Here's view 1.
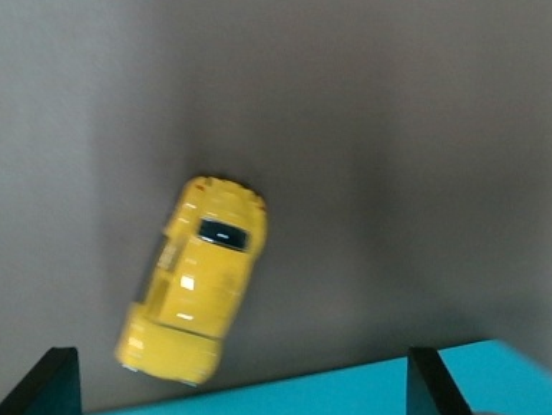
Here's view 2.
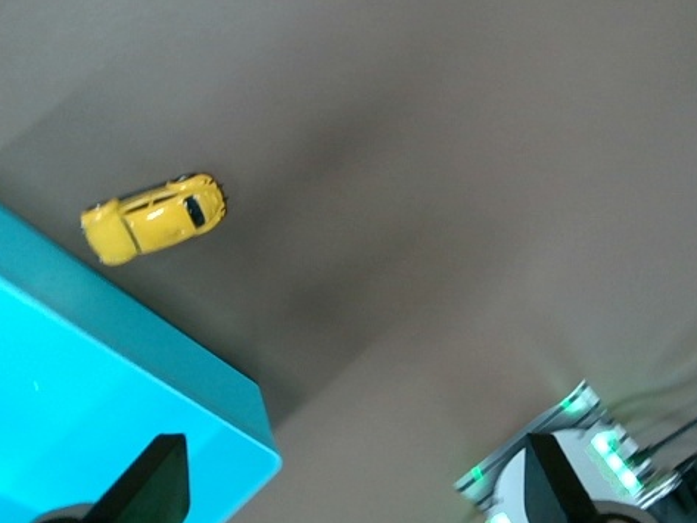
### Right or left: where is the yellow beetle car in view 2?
left

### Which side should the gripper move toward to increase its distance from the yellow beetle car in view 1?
right

